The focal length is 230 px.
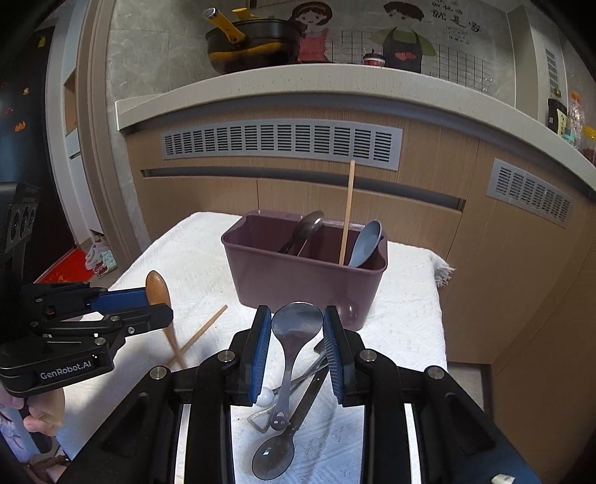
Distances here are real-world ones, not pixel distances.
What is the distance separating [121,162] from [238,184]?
0.464m

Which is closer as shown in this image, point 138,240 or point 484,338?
point 484,338

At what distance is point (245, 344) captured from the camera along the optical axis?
0.089 metres

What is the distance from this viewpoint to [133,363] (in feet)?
0.713

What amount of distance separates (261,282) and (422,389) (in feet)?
0.751

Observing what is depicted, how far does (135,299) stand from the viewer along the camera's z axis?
0.500ft

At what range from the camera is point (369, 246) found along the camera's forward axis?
270 millimetres

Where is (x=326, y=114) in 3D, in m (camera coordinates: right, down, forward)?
(0.055, -0.252, 0.363)

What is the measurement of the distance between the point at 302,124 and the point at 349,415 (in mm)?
457

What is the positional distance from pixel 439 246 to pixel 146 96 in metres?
0.995

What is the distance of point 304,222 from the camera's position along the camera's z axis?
0.927 feet

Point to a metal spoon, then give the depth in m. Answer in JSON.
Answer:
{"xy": [294, 335], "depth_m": 0.128}

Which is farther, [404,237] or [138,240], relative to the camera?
[138,240]

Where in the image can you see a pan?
[253, 41]

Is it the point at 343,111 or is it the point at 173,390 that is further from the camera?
the point at 343,111

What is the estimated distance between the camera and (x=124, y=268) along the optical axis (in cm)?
71.6

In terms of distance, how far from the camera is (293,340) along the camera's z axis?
0.418 ft

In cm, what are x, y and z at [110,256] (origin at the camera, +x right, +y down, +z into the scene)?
(-121.6, 2.5, 114.2)

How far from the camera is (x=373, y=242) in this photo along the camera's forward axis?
0.264m
